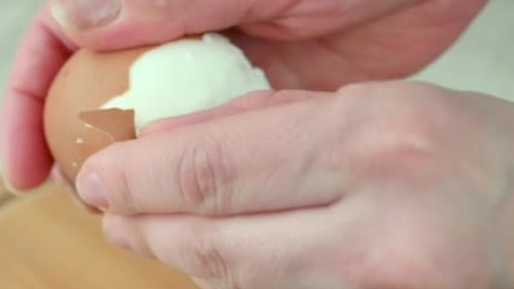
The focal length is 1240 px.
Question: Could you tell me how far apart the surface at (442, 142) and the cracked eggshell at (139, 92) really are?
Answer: 8.3 cm

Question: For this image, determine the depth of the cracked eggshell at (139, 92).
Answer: 29.9 cm

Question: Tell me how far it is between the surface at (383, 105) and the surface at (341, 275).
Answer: 3.5 cm

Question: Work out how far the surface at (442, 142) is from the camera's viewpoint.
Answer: 24.5 cm

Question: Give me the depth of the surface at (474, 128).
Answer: 25.0 cm

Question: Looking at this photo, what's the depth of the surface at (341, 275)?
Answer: 24.8 cm

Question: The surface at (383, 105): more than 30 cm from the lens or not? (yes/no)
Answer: no

